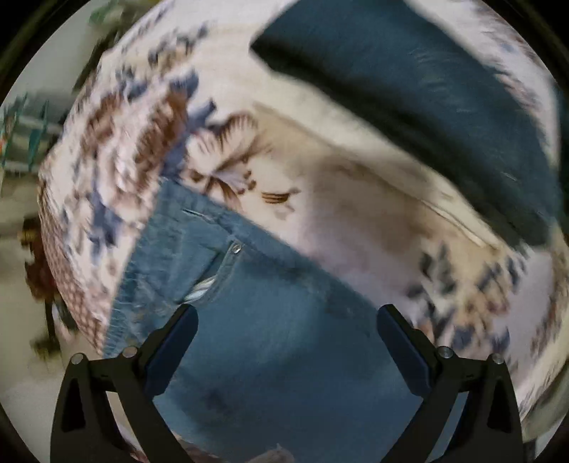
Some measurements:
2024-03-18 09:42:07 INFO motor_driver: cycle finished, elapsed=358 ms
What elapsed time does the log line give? 358 ms
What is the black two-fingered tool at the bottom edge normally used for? It is used for grasping and picking up objects.
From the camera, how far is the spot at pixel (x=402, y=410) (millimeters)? About 180mm.
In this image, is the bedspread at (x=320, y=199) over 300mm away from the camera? Nope.
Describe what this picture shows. A wrist or hand-held camera with two black gripper fingers looks down at blue fabric lying on a cream floral cover, with a folded dark blue item nearby.
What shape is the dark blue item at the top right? It is roughly a long rectangle.
